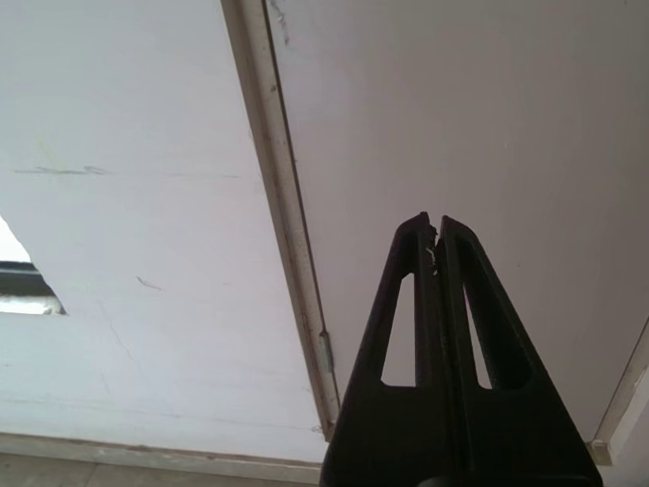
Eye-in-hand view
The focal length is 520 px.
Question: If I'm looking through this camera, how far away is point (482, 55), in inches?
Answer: 20.7

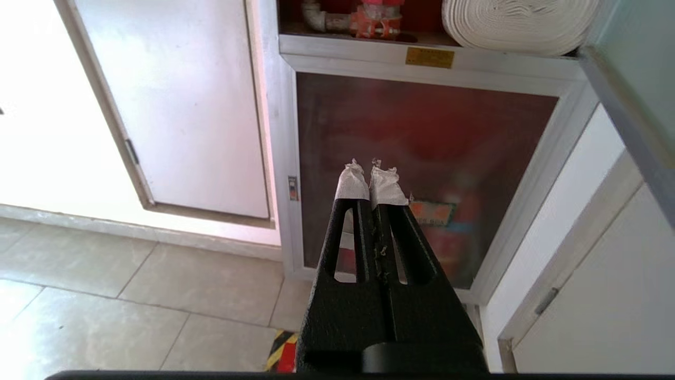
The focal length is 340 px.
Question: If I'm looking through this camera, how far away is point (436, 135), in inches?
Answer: 31.4

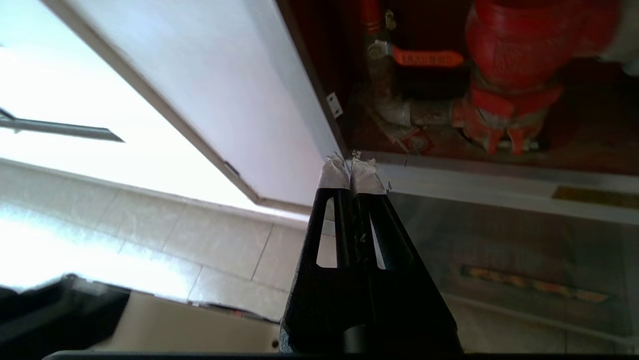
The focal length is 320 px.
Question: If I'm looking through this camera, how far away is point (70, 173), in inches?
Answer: 91.2

